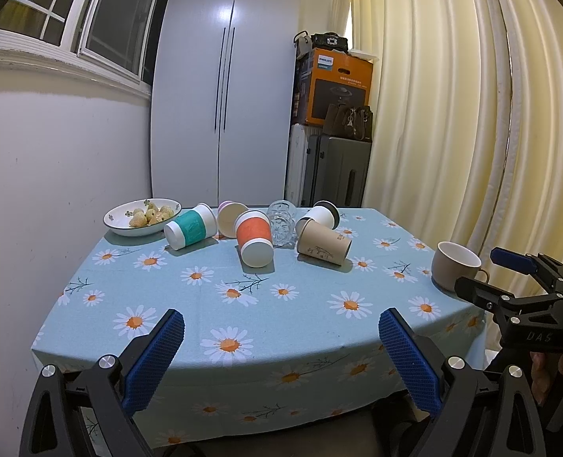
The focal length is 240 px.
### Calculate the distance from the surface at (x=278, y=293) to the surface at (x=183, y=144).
around 153.7 cm

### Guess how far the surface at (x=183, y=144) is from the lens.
around 154.8 cm

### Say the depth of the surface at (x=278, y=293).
around 35.5 cm

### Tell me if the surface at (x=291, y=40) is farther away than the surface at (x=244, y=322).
yes

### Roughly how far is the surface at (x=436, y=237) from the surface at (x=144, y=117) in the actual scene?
around 190.5 cm

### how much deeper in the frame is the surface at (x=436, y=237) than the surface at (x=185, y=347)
around 79.8 cm

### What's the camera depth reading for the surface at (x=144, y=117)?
around 135.6 cm

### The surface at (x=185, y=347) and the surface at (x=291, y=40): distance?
around 192.4 cm

